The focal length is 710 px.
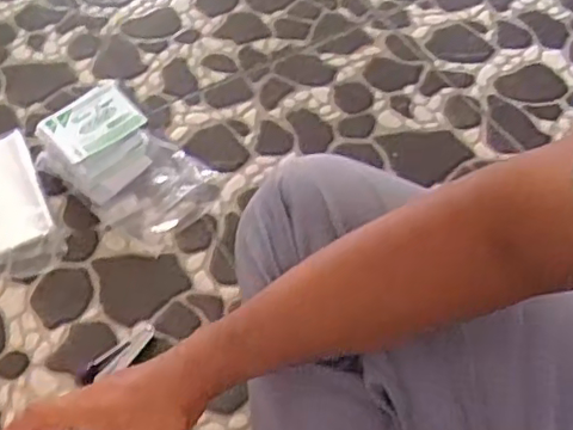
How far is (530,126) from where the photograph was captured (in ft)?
3.13

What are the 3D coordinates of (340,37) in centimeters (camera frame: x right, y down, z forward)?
(8.1, -26.8, 107.4)

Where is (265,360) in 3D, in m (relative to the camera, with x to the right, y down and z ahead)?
(-0.016, 0.105, 0.524)

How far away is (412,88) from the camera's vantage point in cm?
100.1

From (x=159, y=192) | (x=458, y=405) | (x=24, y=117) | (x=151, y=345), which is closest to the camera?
(x=458, y=405)

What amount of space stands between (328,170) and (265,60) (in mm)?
476

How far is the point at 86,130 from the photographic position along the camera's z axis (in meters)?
0.90

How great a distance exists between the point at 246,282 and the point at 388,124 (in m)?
0.43

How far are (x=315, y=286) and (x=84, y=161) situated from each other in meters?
0.47

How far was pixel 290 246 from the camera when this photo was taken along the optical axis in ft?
1.97

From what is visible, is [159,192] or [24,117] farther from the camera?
[24,117]

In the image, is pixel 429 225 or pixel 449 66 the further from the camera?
pixel 449 66

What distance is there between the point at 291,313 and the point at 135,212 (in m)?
0.42

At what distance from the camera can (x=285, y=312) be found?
515mm

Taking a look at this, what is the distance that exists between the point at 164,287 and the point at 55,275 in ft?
0.44

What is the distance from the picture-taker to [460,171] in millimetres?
918

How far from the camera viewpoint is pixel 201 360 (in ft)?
1.71

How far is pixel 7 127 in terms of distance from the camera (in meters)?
0.99

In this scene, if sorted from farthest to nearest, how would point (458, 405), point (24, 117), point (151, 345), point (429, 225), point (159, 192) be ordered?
point (24, 117) → point (159, 192) → point (151, 345) → point (458, 405) → point (429, 225)

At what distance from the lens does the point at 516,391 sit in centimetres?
55.7

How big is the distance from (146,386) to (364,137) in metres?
0.54

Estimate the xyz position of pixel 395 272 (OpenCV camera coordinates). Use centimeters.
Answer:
(7.4, 3.9, 49.9)

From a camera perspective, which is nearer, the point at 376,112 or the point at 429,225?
the point at 429,225
